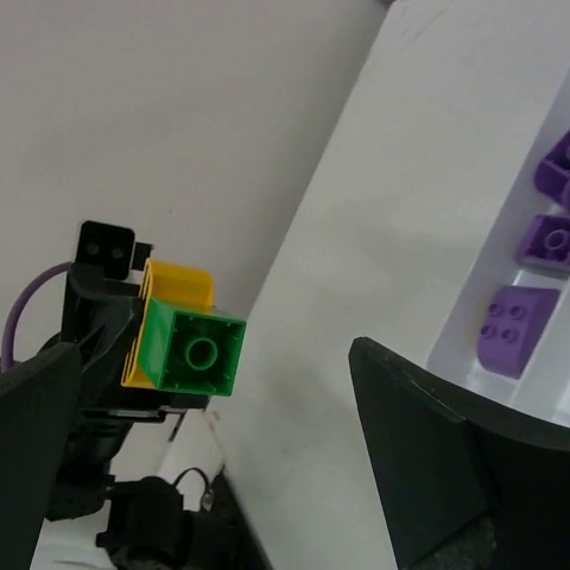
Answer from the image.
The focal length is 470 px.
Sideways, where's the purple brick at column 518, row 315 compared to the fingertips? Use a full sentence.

Taken left-right from the claw, the purple brick at column 518, row 315 is located 18.7 centimeters right.

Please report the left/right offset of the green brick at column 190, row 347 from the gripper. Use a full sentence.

Laterally, the green brick at column 190, row 347 lies away from the gripper tips by 1.0 centimeters left.

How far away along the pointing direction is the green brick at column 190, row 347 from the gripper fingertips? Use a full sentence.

Along where the gripper points, the separation between its tips and the green brick at column 190, row 347 is 1.8 centimeters.

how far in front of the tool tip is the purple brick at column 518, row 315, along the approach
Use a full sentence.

The forward offset of the purple brick at column 518, row 315 from the gripper's fingertips along the gripper's pointing direction is 9.4 centimeters.

